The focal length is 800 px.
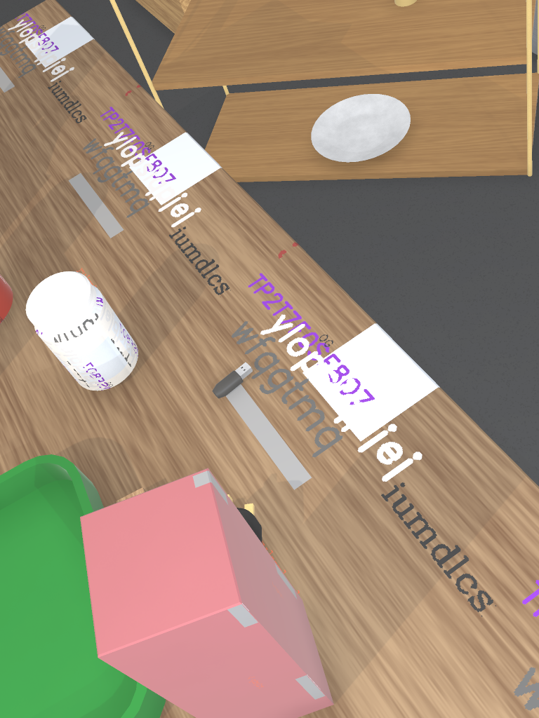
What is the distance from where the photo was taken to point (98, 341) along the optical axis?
0.650 meters

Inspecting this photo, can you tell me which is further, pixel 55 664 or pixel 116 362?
pixel 116 362

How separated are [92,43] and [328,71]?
619mm

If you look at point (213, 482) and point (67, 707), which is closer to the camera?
point (213, 482)

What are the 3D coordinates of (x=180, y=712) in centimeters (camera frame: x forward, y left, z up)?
(52.6, 5.9, -23.3)

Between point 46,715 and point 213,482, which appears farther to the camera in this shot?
point 46,715

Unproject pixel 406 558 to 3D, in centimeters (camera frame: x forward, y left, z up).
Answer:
(54.4, -9.4, -13.6)

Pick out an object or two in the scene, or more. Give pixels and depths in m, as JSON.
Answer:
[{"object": "plug", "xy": [231, 381], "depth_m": 0.656}]

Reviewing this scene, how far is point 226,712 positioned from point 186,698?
1.92 inches

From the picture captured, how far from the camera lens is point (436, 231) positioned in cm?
160.9

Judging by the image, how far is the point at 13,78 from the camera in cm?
104.4

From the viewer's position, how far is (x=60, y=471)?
0.639 metres

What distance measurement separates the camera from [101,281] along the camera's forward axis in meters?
0.780

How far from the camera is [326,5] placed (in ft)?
5.452

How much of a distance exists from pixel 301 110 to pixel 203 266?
127.7 cm

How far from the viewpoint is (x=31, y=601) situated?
59.8 centimetres

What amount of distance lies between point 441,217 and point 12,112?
92.2cm

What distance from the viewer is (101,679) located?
1.802 ft
